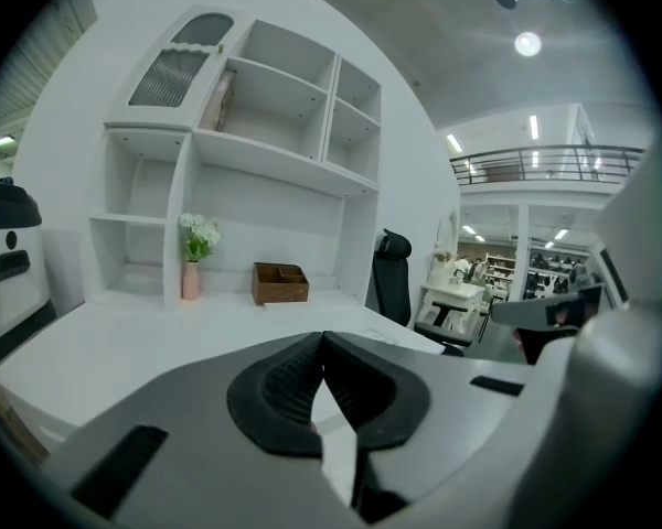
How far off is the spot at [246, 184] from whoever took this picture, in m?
0.571
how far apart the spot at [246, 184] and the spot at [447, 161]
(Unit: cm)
220.0
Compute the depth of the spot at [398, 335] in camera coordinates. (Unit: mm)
476
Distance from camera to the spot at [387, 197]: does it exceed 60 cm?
Yep
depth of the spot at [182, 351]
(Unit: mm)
233
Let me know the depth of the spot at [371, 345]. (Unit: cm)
9.0
